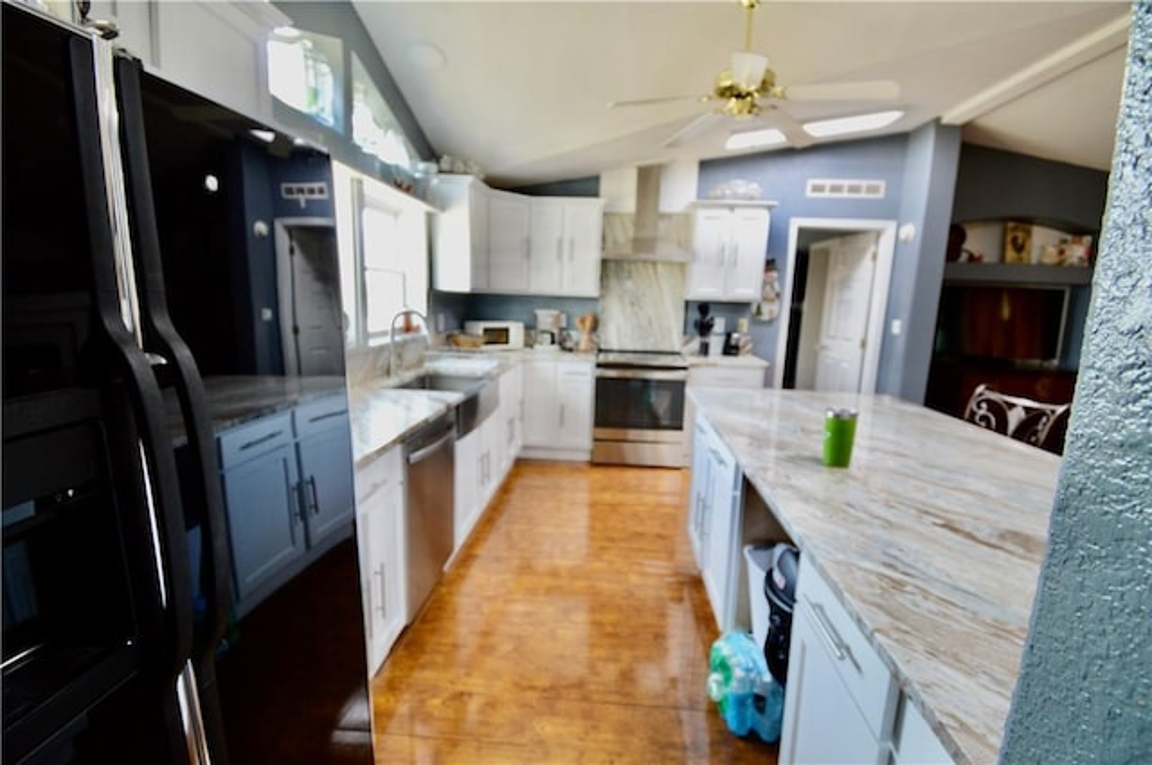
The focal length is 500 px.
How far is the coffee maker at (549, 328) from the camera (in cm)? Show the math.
Opposite edges: (549, 308), (549, 346)
Actual size ≈ 35.2 cm
Size in pixels = 346 − 308 = 38 px
Distance = focal length × actual size / size in pixels = 500 × 35.2 / 38 = 463.2 cm
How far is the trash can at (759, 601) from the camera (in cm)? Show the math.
Opposite edges: (765, 543), (758, 644)
Actual size ≈ 34.9 cm
Size in pixels = √((765 − 758)² + (644 − 543)²) = 101 px
Distance = focal length × actual size / size in pixels = 500 × 34.9 / 101 = 172.8 cm
